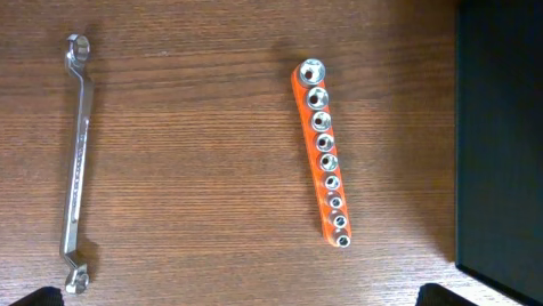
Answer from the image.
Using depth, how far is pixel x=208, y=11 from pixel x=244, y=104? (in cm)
6.3 centimetres
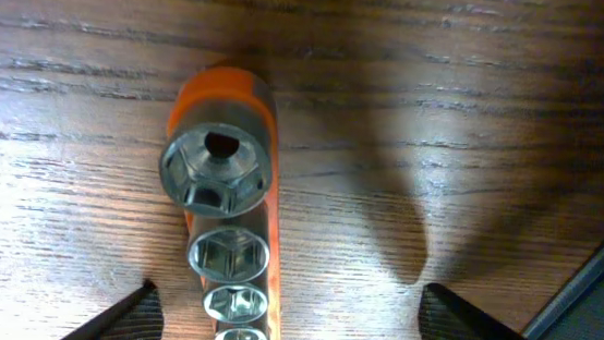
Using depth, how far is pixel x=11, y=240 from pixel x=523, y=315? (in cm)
14.8 centimetres
